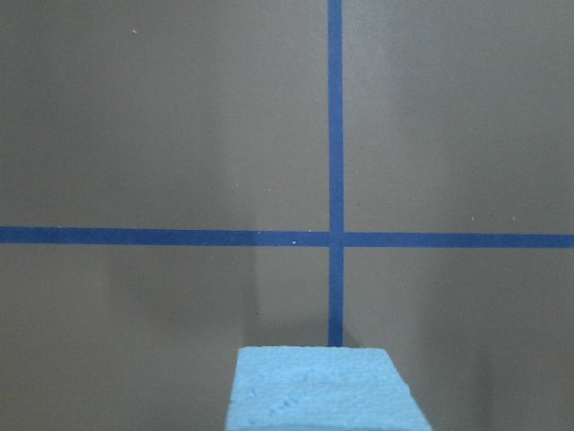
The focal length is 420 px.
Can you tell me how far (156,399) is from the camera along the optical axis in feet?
0.832

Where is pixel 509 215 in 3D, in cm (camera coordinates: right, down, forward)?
(16.0, -0.1, 29.8)

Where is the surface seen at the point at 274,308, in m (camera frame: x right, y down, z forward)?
(-0.008, 0.059, 0.268)

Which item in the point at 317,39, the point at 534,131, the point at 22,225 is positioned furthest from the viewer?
the point at 534,131

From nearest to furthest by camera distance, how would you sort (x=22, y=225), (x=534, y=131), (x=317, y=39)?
(x=22, y=225) → (x=317, y=39) → (x=534, y=131)

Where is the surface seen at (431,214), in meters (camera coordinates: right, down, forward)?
(0.100, -0.002, 0.288)

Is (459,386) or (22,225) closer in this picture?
(22,225)

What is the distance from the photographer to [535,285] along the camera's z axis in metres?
0.299

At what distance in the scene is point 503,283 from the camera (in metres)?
0.295

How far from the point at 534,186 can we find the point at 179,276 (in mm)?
257

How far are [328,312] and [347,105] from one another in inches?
5.47

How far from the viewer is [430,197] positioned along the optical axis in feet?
0.946

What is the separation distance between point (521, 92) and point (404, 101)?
3.66 inches

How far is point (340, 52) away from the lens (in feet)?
0.923

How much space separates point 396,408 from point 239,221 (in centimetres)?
14.7

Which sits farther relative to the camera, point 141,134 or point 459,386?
point 459,386

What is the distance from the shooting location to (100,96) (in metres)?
0.255

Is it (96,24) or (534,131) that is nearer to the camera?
(96,24)

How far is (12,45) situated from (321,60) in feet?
0.625

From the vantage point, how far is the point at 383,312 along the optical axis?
0.279 meters

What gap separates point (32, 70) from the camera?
249mm

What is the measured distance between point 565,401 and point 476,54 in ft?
0.850

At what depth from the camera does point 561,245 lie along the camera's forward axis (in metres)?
0.304
